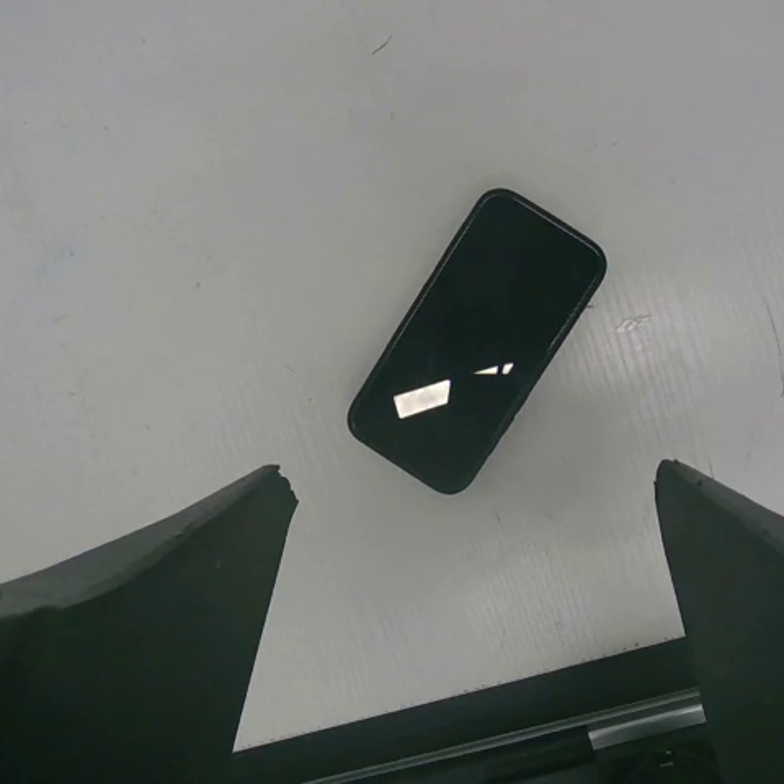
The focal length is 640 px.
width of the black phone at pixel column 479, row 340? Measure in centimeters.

Around 7.4 centimeters, I'd say.

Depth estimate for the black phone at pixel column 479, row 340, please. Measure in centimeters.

Somewhere near 32.6 centimeters.

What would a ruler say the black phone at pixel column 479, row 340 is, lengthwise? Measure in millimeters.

It comes to about 149 millimeters.

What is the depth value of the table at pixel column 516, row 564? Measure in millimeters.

It's 341 millimeters away.

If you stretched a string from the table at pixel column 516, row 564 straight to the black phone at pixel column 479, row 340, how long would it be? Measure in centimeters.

Roughly 12.1 centimeters in a straight line.

